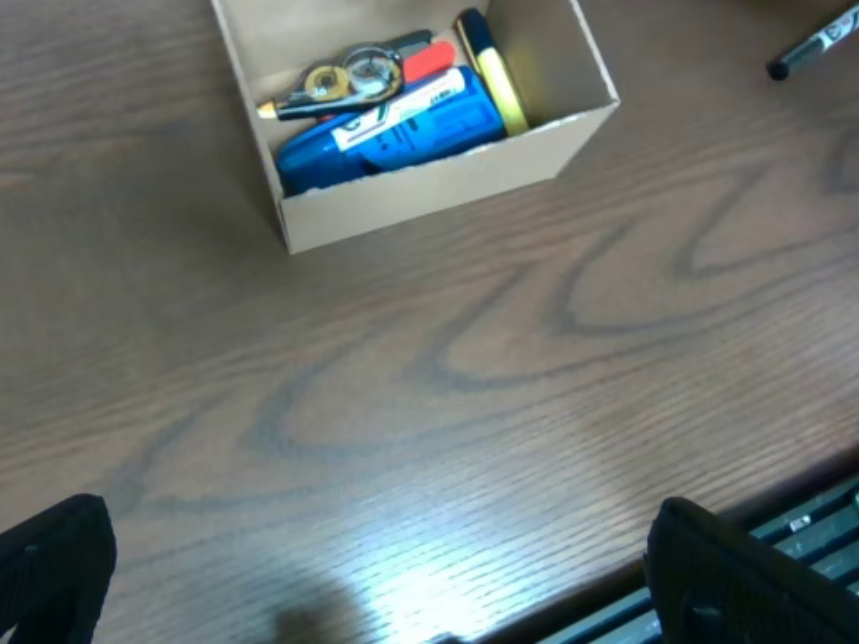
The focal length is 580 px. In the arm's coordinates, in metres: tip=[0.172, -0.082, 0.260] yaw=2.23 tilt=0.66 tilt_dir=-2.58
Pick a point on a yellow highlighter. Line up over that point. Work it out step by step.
Yellow highlighter: at (472, 27)
Spot straight below the gripper: (339, 462)
Gap right in the picture ≈ 0.085 m
Gap up in the picture ≈ 0.294 m
Picture right, in the arm's axes = (cos(yaw), sin(yaw)) = (cos(2.23), sin(2.23)) = (-0.612, 0.790)
Picture up, in the arm's axes = (-sin(yaw), cos(yaw)) = (-0.790, -0.612)
Move = gap right × picture right + gap up × picture up = 0.085 × (-0.612, 0.790) + 0.294 × (-0.790, -0.612) = (-0.284, -0.113) m
Goal = tip + move = (0.172, -0.082) + (-0.284, -0.113) = (-0.112, -0.195) m
Distance to move = √((-0.284)² + (-0.113)²) = 0.306 m
Lined up already (within 0.02 m)? 0.306 ≥ 0.02, so no
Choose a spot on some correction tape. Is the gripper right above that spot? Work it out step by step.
Correction tape: at (348, 81)
Spot straight below the gripper: (339, 462)
Gap right in the picture ≈ 0.000 m
Gap up in the picture ≈ 0.237 m
Picture right, in the arm's axes = (cos(yaw), sin(yaw)) = (cos(2.23), sin(2.23)) = (-0.612, 0.790)
Picture up, in the arm's axes = (-sin(yaw), cos(yaw)) = (-0.790, -0.612)
Move = gap right × picture right + gap up × picture up = 0.000 × (-0.612, 0.790) + 0.237 × (-0.790, -0.612) = (-0.187, -0.145) m
Goal = tip + move = (0.172, -0.082) + (-0.187, -0.145) = (-0.015, -0.227) m
Distance to move = √((-0.187)² + (-0.145)²) = 0.237 m
Lined up (within 0.02 m)? 0.237 ≥ 0.02, so no
